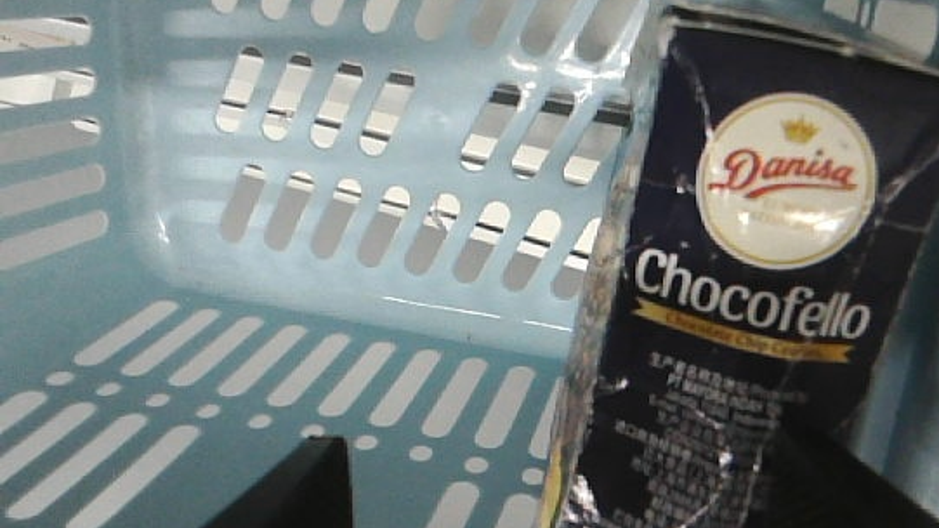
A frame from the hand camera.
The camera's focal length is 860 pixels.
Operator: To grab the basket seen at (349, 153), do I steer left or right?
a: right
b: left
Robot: b
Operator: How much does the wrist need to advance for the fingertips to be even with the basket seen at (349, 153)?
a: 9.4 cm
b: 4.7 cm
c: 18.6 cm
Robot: c
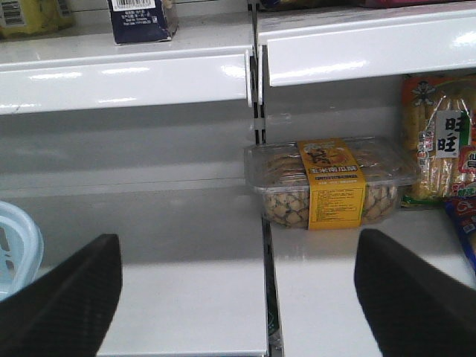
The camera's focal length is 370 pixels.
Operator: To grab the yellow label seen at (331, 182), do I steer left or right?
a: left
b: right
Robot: b
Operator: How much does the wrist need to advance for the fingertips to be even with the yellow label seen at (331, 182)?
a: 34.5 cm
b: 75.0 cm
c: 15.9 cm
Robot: a
